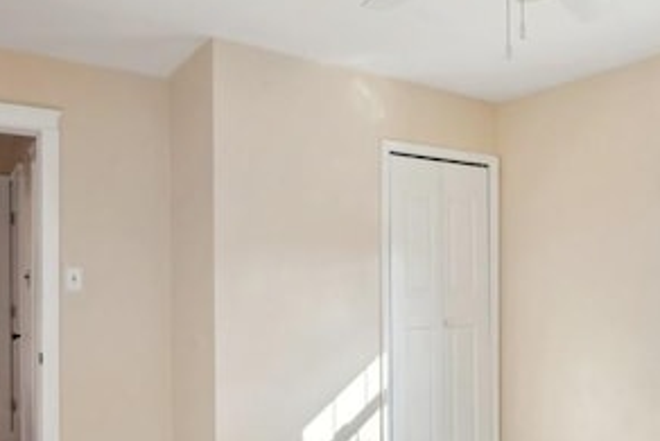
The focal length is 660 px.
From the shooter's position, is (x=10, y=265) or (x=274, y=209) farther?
(x=10, y=265)

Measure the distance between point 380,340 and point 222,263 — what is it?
102cm

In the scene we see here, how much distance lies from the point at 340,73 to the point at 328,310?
1.29 m

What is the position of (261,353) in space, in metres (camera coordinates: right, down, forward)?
(-0.33, 0.67, 3.29)

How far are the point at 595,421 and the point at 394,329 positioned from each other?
124 centimetres

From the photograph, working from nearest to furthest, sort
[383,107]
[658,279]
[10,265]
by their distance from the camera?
[658,279] → [383,107] → [10,265]

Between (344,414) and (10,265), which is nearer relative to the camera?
(344,414)

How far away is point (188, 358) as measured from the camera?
351 centimetres

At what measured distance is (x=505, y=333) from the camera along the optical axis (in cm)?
413

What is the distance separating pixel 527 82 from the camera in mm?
3820

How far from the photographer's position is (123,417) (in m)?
3.61

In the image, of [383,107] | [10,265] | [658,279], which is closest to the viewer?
[658,279]

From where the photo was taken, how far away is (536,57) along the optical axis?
11.2 ft

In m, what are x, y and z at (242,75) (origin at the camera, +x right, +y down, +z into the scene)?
(-0.40, -0.69, 3.37)

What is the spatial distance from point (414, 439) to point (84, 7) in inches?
108

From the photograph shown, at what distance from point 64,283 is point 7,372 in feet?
7.99

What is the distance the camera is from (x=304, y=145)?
3.53m

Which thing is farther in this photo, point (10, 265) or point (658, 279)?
point (10, 265)

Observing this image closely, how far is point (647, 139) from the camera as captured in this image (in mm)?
3291

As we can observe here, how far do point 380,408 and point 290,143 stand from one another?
5.04 ft

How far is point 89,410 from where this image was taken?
354 cm

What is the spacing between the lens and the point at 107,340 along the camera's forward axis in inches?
142

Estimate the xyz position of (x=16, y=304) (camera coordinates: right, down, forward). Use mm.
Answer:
(-2358, 665, 5358)
